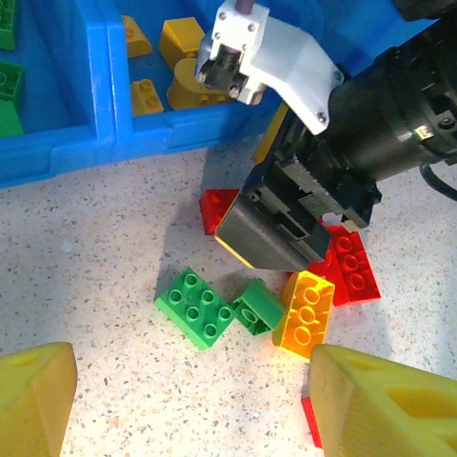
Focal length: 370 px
**Looking through the wrist camera, on which side of the gripper would you find the smaller green brick at x=260, y=307: left or right?**
right

**If you covered the half of the photo that does show the orange brick at x=307, y=313, which half would stay visible, left or right?**
left

**Going by the picture, should the blue tray at x=25, y=157 be shifted right or left to make it less off-centre?**
right

**After a vertical flip of this frame, where would the orange brick at x=307, y=313 appear: right or left?**
right

